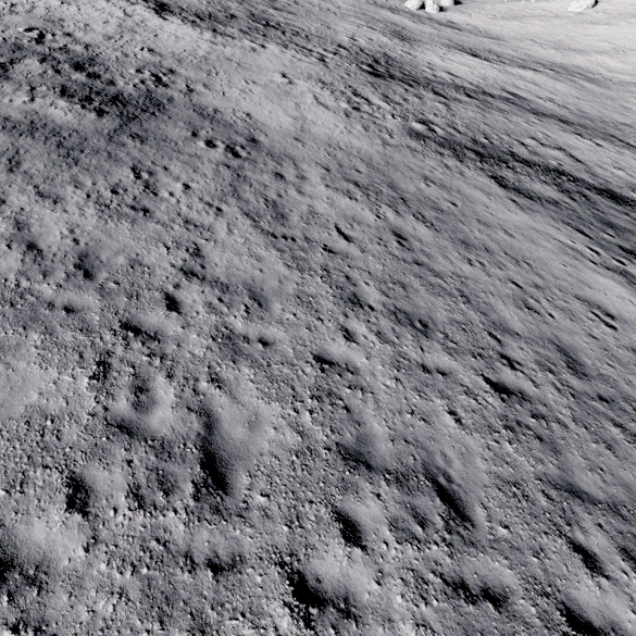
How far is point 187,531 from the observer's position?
4.97 metres

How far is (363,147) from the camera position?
16.9 metres

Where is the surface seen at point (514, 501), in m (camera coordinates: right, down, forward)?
(3.54, 3.31, 6.25)

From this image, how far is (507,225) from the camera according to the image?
13968 millimetres

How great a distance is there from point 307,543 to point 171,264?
6938mm

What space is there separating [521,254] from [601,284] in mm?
2792

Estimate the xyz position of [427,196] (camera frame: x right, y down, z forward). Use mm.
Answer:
(4472, -4957, 14450)

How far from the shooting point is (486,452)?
6.82 metres

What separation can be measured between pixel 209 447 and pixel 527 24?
86.8 m

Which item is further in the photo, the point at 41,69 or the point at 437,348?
the point at 41,69

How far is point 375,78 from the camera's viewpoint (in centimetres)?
2717

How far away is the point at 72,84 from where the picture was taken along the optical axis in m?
15.5

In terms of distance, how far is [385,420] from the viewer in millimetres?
6886

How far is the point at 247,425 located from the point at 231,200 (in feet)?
25.8

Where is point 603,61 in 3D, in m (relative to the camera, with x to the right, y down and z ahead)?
(40.39, -36.23, 51.10)

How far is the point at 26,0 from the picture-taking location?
78.0ft

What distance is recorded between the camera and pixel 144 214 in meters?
9.97

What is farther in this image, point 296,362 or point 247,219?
point 247,219

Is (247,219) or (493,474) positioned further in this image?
(247,219)

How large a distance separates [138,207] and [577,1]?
93586 millimetres

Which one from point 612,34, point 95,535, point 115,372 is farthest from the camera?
point 612,34

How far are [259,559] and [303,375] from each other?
330 cm

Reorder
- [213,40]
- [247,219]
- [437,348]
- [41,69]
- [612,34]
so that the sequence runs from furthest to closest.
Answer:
[612,34] > [213,40] > [41,69] > [247,219] > [437,348]
